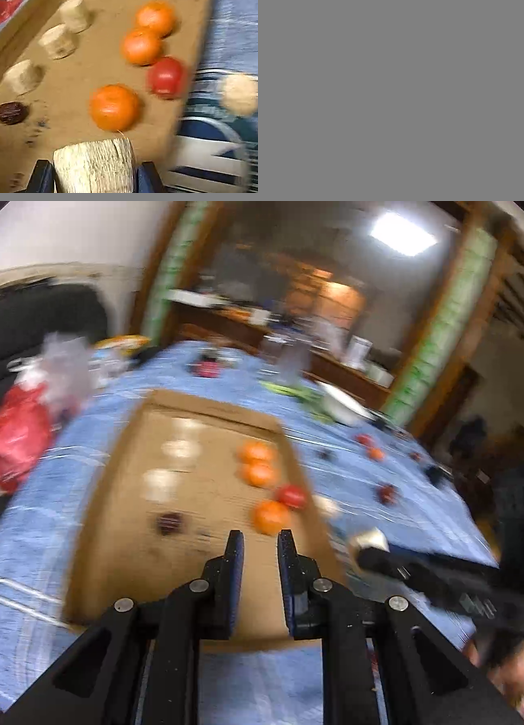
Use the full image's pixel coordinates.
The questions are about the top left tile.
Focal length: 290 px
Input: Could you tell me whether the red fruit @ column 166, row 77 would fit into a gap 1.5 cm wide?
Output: no
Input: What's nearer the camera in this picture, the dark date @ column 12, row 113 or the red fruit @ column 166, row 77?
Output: the red fruit
